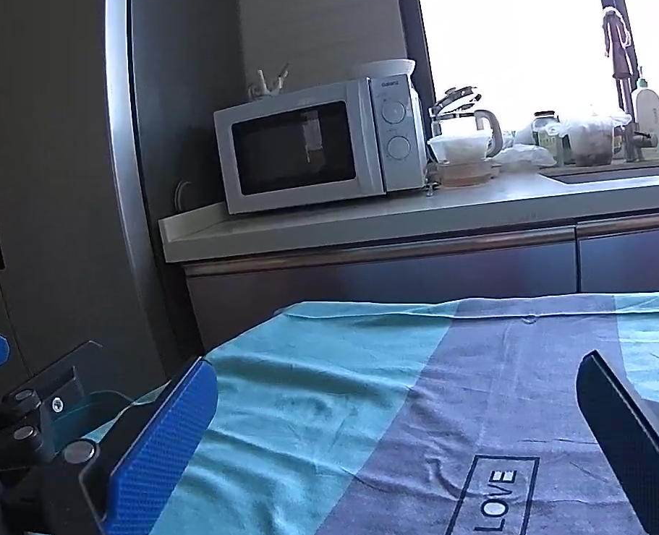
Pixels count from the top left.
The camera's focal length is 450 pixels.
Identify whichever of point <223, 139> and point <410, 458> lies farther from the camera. point <223, 139>
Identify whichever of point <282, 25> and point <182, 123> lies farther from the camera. point <282, 25>
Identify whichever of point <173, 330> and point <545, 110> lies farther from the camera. point <545, 110>
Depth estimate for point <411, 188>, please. around 923 millimeters
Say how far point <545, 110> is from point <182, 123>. around 952 millimeters
